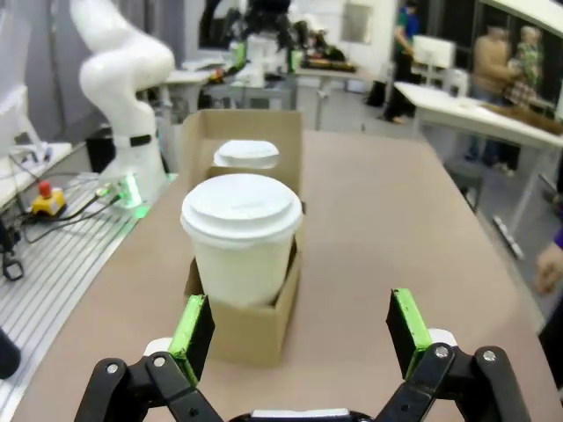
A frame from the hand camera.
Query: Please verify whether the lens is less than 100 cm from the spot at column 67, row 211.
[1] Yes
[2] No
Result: [1]
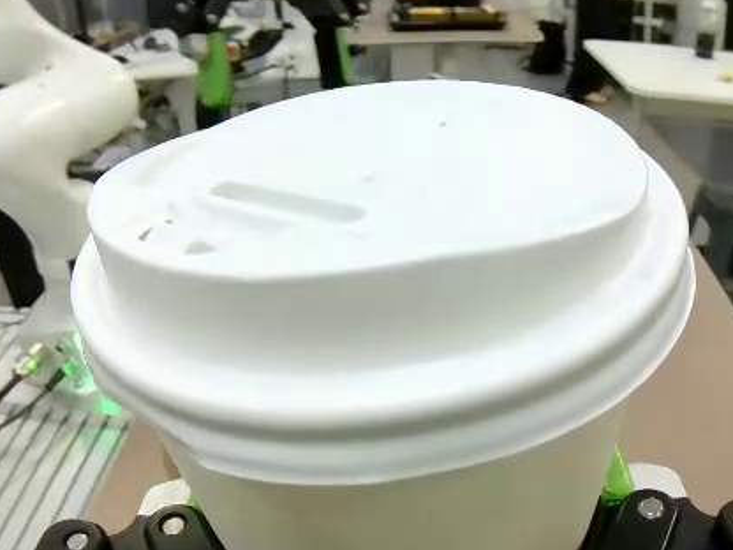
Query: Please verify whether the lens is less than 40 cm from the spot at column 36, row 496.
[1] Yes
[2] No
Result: [2]
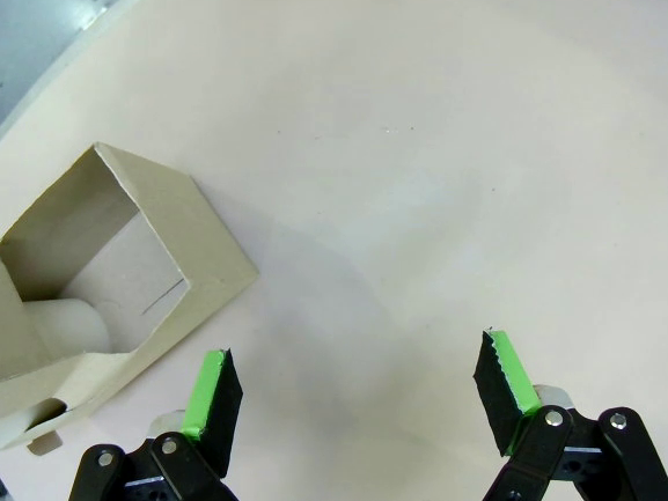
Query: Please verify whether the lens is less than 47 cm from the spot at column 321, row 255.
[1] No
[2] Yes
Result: [2]
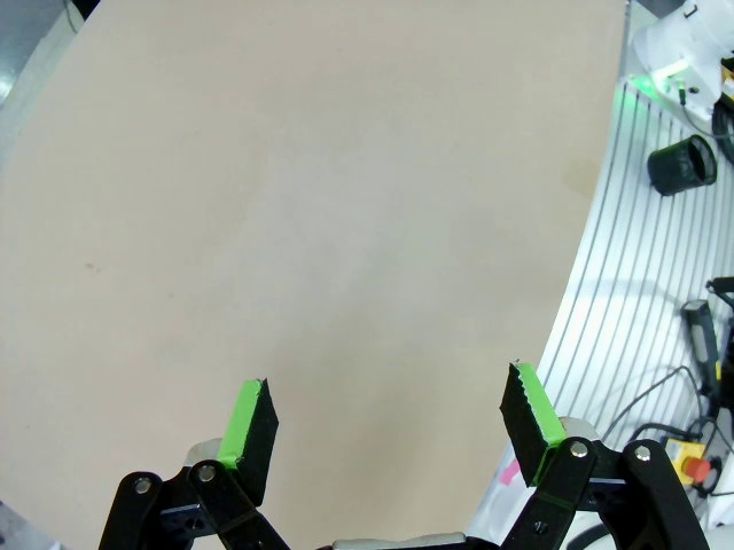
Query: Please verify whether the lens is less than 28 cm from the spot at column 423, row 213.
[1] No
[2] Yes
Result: [1]
